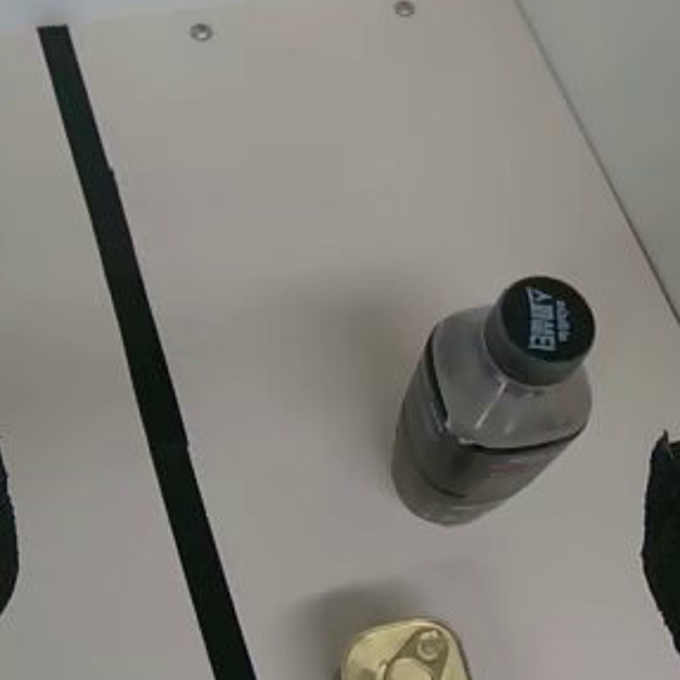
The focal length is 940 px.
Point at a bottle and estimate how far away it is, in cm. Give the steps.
Pixel: (498, 396)
Endpoints: (431, 338), (552, 458)
Size in the image = sqrt((552 - 431)**2 + (458 - 338)**2) = 170 px
True size ~ 7.2 cm
Distance = focal length * true size / size in the image = 940 * 7.2 / 170 = 39.8 cm
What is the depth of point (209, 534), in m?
0.462
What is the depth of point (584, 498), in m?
0.508
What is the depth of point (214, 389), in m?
0.494
